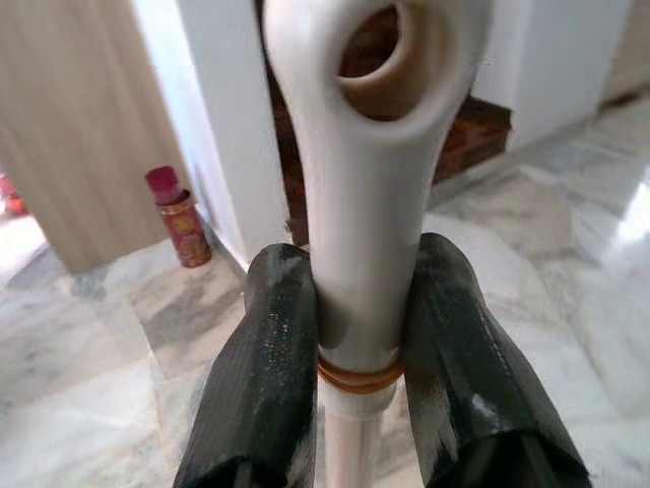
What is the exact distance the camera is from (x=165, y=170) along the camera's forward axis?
117.0 cm

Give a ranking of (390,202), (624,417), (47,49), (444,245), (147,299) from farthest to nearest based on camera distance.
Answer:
(147,299), (47,49), (624,417), (444,245), (390,202)

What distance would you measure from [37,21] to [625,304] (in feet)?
5.14

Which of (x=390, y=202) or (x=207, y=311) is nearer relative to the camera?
(x=390, y=202)

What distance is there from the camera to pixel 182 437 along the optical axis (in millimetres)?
876

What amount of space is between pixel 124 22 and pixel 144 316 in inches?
30.56

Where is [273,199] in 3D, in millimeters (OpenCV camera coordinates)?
(-139, -107, 1056)

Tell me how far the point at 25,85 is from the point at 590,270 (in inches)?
60.56

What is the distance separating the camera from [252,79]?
880 mm

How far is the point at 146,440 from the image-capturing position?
87.7 centimetres

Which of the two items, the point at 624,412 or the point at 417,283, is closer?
the point at 417,283

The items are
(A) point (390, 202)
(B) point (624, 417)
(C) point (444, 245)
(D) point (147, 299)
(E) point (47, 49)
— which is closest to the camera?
(A) point (390, 202)

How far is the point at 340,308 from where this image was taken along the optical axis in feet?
0.26

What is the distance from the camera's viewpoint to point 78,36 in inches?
40.57

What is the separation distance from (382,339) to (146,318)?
119.8 centimetres

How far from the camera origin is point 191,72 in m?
0.85

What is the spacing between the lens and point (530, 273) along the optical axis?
3.768 feet

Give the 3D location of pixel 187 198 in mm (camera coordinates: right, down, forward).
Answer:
(-405, -124, 1193)

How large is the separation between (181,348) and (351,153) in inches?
43.28

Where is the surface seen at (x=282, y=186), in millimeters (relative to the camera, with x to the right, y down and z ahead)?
(-116, -140, 1052)

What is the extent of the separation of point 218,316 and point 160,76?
663 millimetres

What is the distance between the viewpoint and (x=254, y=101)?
90.2cm
